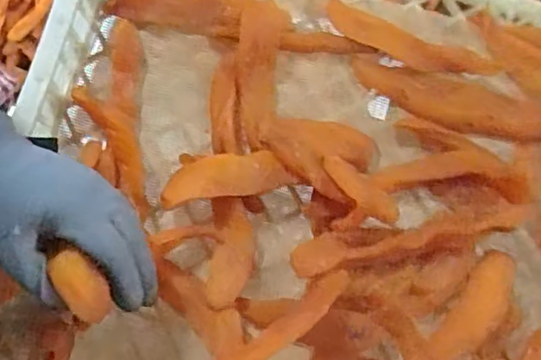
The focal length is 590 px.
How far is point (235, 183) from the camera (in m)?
0.411
